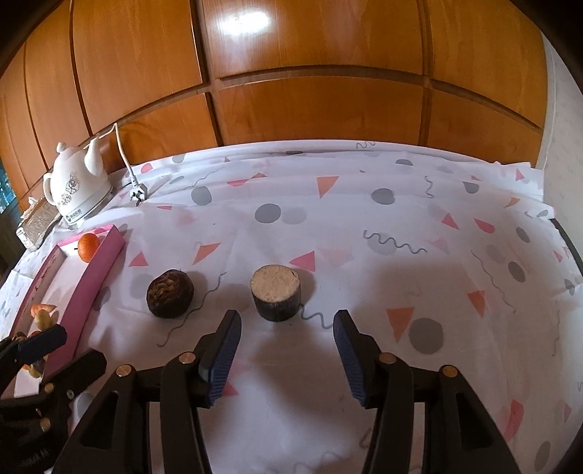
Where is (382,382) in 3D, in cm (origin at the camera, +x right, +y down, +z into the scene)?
(3.3, 4.4, 6.4)

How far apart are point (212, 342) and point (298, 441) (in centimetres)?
8.0

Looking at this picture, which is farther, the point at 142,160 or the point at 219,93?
the point at 142,160

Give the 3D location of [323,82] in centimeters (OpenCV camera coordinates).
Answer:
(6.1, -28.3, 28.5)

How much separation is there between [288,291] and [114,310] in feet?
0.564

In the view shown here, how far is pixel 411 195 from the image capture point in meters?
0.240

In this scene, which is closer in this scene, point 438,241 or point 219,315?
point 219,315

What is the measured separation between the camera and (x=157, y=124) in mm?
352

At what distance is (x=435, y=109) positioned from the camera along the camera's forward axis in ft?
0.887

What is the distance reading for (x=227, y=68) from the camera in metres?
0.276

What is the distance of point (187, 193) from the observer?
28.3 centimetres

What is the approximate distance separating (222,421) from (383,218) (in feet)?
0.775

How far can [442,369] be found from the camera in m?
0.061

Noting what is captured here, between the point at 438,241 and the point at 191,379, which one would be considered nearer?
the point at 191,379

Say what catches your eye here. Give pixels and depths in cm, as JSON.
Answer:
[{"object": "patterned tablecloth", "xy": [364, 204], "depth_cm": 24.4}, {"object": "cut stump", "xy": [276, 297], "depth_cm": 14.6}]

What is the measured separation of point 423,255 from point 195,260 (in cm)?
22.3

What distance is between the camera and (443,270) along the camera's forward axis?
17.1cm

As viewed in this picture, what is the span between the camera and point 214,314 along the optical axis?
0.543ft
